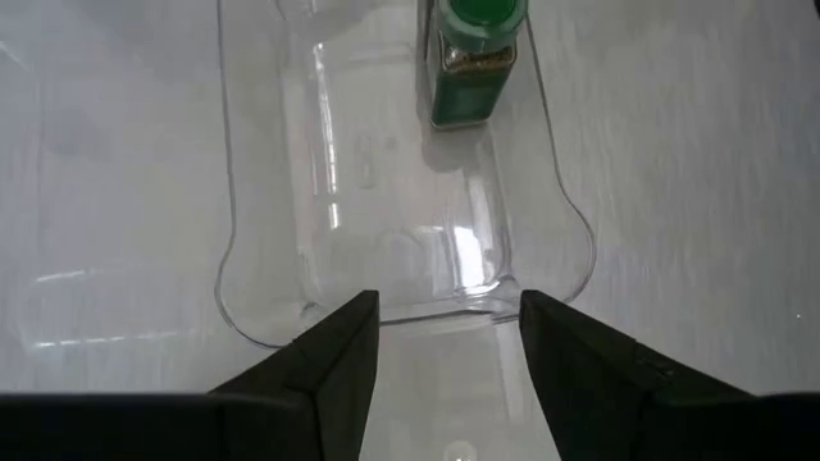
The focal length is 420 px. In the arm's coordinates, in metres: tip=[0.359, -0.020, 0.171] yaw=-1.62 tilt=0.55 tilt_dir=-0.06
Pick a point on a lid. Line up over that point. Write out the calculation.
Lid: at (479, 23)
Where the gripper would land: (429, 314)
Error right in the picture ≈ 0.022 m
Error up in the picture ≈ 0.134 m
Picture right, in the arm's axes = (cos(yaw), sin(yaw)) = (cos(-1.62), sin(-1.62)) = (-0.049, -0.999)
Picture up, in the arm's axes = (-sin(yaw), cos(yaw)) = (0.999, -0.049)
Move = error right × picture right + error up × picture up = 0.022 × (-0.049, -0.999) + 0.134 × (0.999, -0.049) = (0.133, -0.029) m
Target = tip + move = (0.359, -0.020) + (0.133, -0.029) = (0.492, -0.049) m
Length of the move = √(0.133² + (-0.029)²) = 0.136 m
Lined up before the move (within 0.02 m)? 0.136 ≥ 0.02, so no
